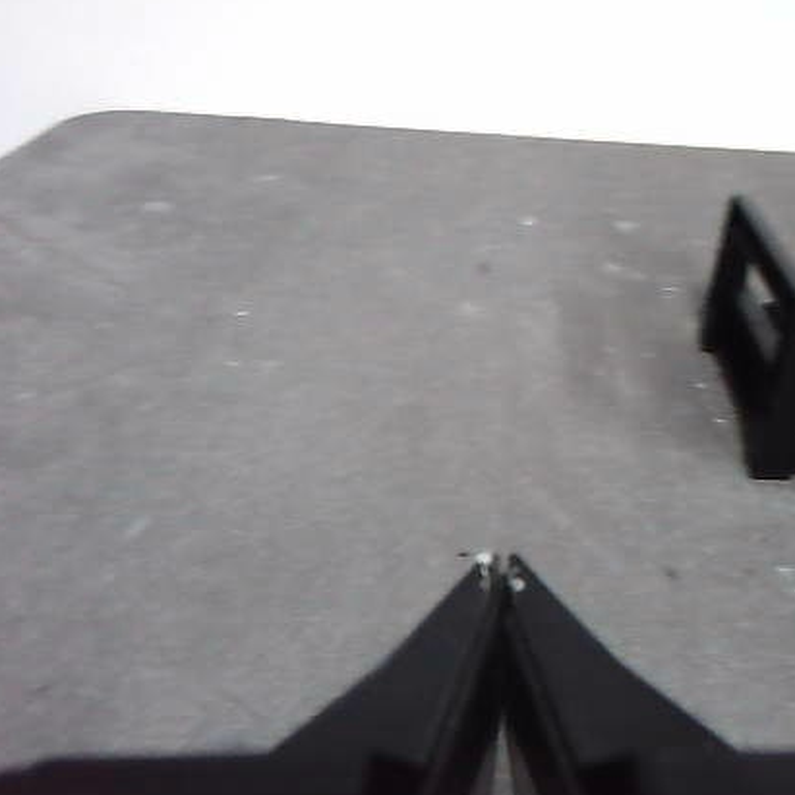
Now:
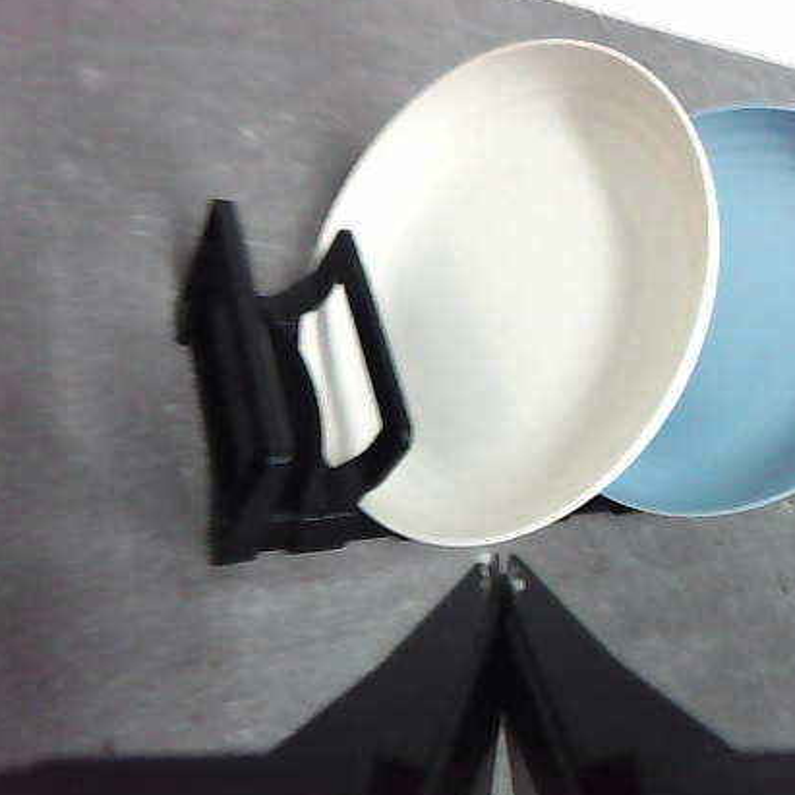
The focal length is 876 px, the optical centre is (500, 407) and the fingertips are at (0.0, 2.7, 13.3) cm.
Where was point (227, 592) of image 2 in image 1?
[766, 494]
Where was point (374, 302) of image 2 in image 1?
out of view
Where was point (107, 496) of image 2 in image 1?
[655, 427]
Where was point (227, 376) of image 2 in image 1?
[749, 333]
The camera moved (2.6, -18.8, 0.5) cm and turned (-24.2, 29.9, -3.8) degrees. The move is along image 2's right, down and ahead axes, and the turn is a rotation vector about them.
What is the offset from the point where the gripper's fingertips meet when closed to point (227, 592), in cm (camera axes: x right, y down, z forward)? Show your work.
In image 1: (766, 494)
Lens distortion: small
With the camera's turn undone = (766, 494) rotated by (24.2, -29.9, 3.8) degrees = (299, 109)
Shift in y = 109 − 592 = -483 px
Pixels from centre = 109 − 407 = -298 px
Depth = (focal length × move down − pixels from centre × move ahead) / shift = (876 × (-18.8) − (-298) × 0.5) / (-483) = (-16468.8 − (-149)) / (-483) = -16319.8 / (-483) = 33.8 cm
Right of the camera = (x − centre x) × depth / focal length = (227 − 500) × 33.8 / 876 = -10.5 cm
Down from the camera = (y − centre y) × depth / focal length = (592 − 407) × 33.8 / 876 = 7.1 cm
Offset = (right, down, depth) − fingertips = (-10.5, 7.1, 33.8) − (0.0, 2.7, 13.3) = (-10.5, 4.4, 20.5) cm
Would the fingertips close on that exact spot? no
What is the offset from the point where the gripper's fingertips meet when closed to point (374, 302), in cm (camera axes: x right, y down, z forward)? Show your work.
In image 1: out of view, so can't triangulate
Depth by eye ≈ 35.2 cm
Right of the camera = (x − centre x) × depth / focal length = (374 − 500) × 35.2 / 876 = -5.1 cm
Down from the camera = (y − centre y) × depth / focal length = (302 − 407) × 35.2 / 876 = -4.2 cm
Offset = (right, down, depth) − fingertips = (-5.1, -4.2, 35.2) − (0.0, 2.7, 13.3) = (-5.1, -6.9, 21.9) cm
Would the fingertips close on that exact spot? no
